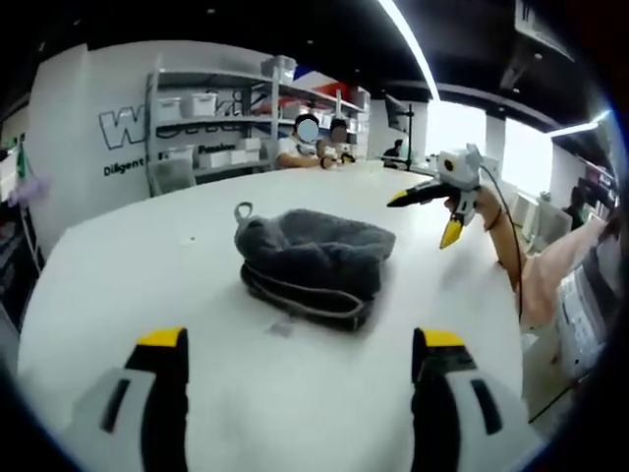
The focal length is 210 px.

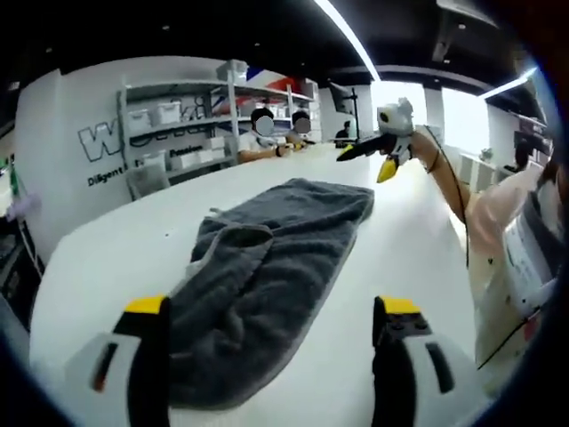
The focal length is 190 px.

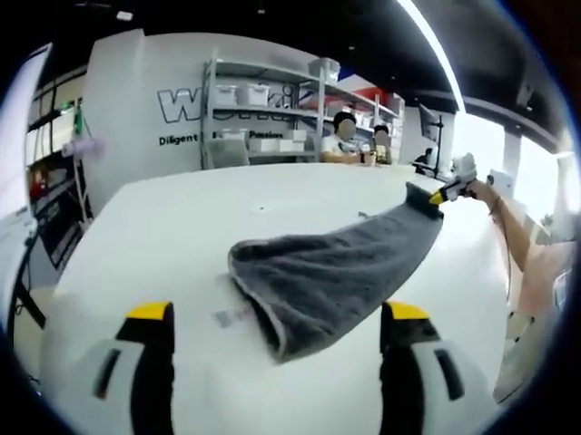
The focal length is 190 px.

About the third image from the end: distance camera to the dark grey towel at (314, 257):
203 millimetres
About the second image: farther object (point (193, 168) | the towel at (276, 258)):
point (193, 168)
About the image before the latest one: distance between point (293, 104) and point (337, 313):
4931 millimetres
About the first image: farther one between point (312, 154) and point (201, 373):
point (312, 154)
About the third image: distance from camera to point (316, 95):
2836 millimetres
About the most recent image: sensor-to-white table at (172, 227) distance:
362 millimetres
